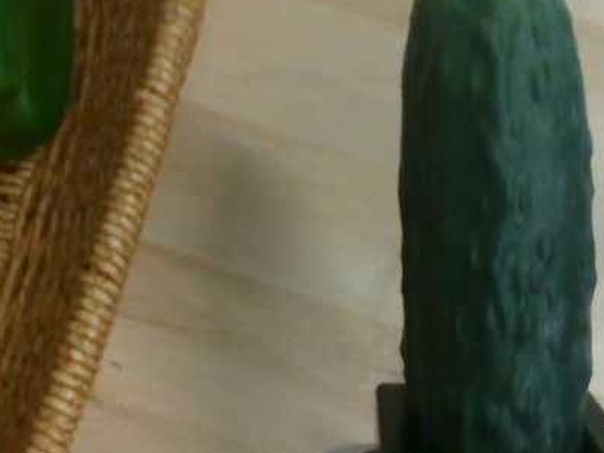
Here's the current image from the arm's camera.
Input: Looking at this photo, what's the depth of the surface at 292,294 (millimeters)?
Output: Roughly 283 mm
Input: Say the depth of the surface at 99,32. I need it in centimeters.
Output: Roughly 27.5 cm
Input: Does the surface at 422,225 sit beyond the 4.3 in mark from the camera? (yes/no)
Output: Yes
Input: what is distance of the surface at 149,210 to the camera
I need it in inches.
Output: Roughly 11.3 in
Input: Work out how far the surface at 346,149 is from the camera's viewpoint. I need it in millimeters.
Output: Roughly 296 mm
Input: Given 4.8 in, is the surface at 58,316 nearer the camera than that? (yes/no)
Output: No
